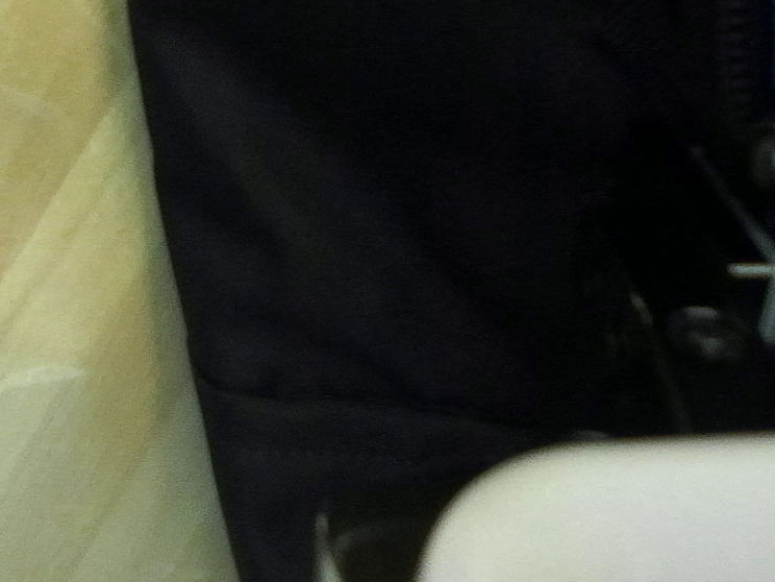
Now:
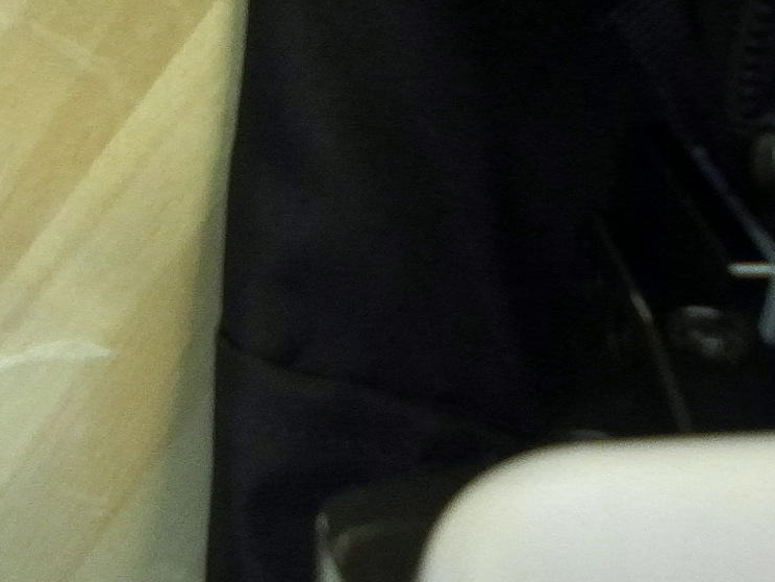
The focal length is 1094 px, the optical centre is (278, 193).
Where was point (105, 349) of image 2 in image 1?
[79, 370]
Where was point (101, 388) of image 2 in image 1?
[78, 406]
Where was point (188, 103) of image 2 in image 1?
[135, 134]
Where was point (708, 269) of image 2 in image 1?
on the gripper
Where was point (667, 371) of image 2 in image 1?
on the gripper
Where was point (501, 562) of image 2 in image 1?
on the gripper
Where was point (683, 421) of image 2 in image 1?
on the gripper
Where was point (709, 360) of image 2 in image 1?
on the gripper
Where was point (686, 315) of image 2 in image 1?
on the gripper
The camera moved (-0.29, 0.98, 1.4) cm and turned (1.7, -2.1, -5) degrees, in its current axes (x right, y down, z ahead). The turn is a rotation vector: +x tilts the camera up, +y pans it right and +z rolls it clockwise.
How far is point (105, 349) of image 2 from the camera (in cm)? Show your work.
Match in image 1: (79, 370)
Lens distortion: small
Corrected for the turn = (79, 370) rotated by (-1.7, 2.1, 5) degrees = (103, 386)
Shift in y = 386 - 349 = 37 px
Pixels from centre = 386 - 193 = 193 px
Depth = (focal length * move down - pixels from centre * move ahead) / shift = (1094 * 0.98 - 193 * 1.4) / 37 = (1072.12 - 270.2) / 37 = 801.92 / 37 = 21.7 cm
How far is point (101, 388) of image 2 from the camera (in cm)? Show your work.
Match in image 1: (78, 406)
Lens distortion: small
Corrected for the turn = (78, 406) rotated by (-1.7, 2.1, 5) degrees = (99, 422)
Shift in y = 422 - 388 = 34 px
Pixels from centre = 422 - 193 = 229 px
Depth = (focal length * move down - pixels from centre * move ahead) / shift = (1094 * 0.98 - 229 * 1.4) / 34 = (1072.12 - 320.6) / 34 = 751.52 / 34 = 22.1 cm
